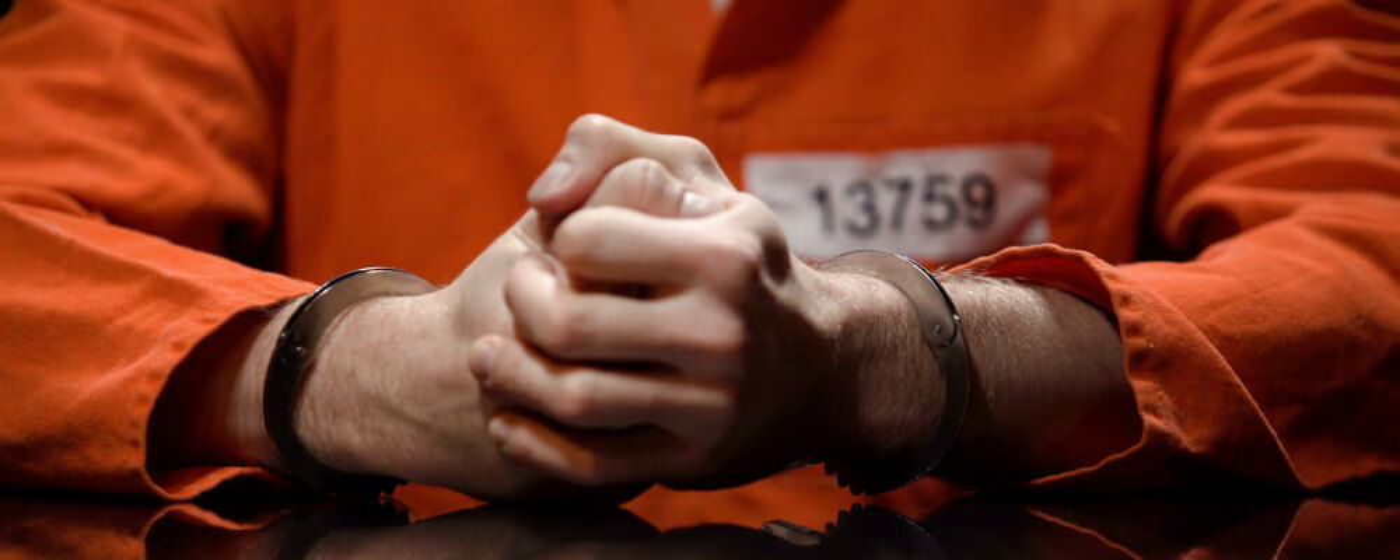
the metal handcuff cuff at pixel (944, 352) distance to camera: 40.3 cm.
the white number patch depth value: 61.1 cm.
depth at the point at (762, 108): 61.7 cm.
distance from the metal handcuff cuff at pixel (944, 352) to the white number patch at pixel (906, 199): 21.8 cm.
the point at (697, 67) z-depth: 60.9 cm.
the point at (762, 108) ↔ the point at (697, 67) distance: 3.6 cm.
